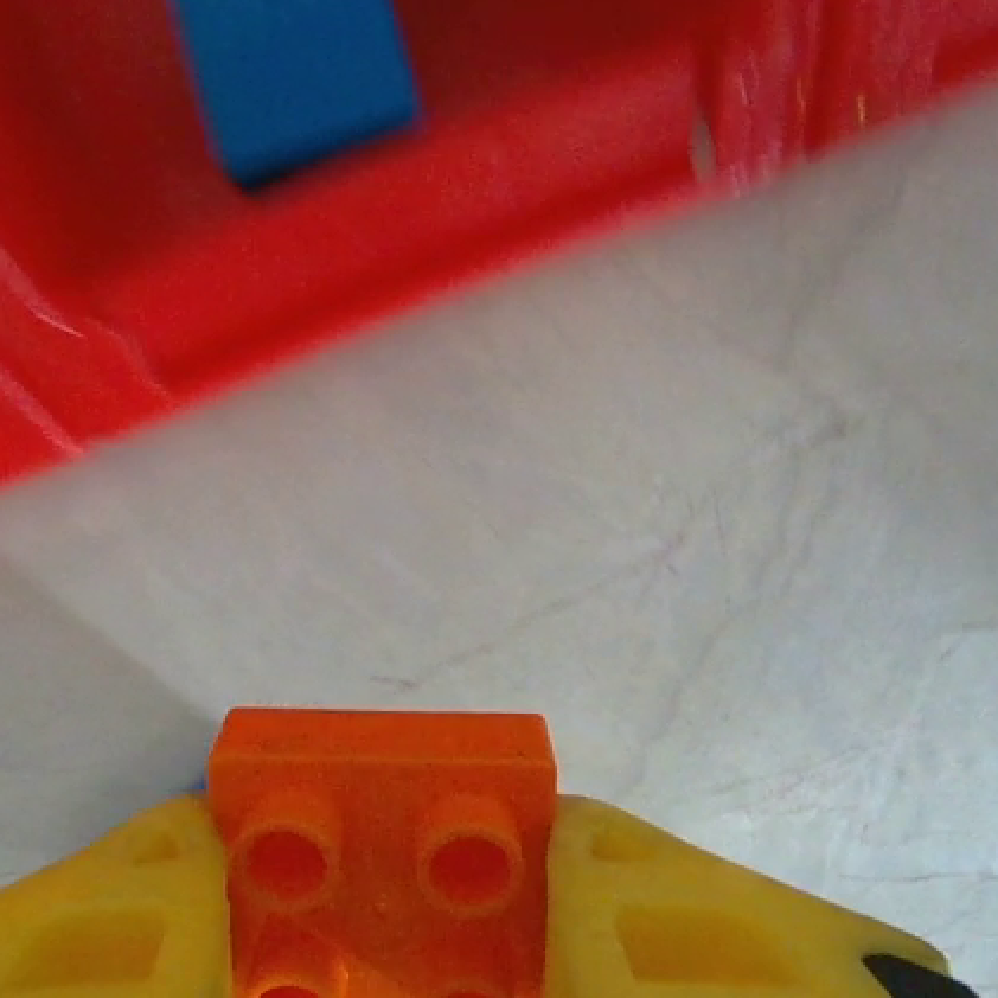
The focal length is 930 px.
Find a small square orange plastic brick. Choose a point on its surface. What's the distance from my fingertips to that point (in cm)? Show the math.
Where the fingertips would meet: pixel (387, 860), depth ≈ 9.3 cm
Small square orange plastic brick: pixel (385, 835), depth ≈ 8.3 cm
Ahead = object depth − fingertip depth = 8.3 − 9.3 = -1.0 cm
Right of the fingertips ≈ 0.0 cm
Down from the fingertips ≈ -0.6 cm
Straight-line distance = √(ahead² + right² + down²) = √((-1.0)² + 0.0² + (-0.6)²) = 1.2 cm
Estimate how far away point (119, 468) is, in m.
0.18
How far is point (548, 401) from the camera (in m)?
0.18
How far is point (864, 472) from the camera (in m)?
0.18
